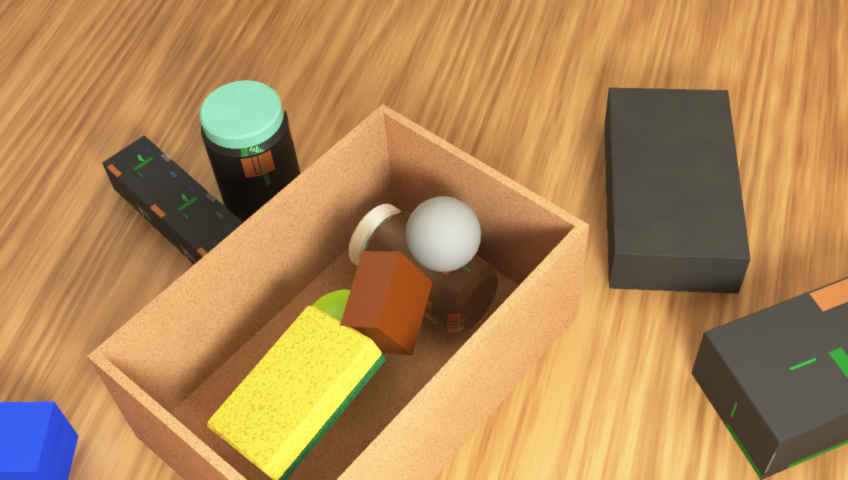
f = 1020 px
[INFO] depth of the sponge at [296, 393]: 686 millimeters.
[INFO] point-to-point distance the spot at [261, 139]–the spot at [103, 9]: 379 millimeters.
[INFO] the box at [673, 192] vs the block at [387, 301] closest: The block.
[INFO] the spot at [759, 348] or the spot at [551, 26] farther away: The spot at [551, 26].
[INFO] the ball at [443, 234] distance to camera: 740 millimeters.
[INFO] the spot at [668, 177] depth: 849 millimeters.
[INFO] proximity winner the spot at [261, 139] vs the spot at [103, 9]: The spot at [261, 139].
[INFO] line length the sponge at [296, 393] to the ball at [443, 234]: 156 millimeters.
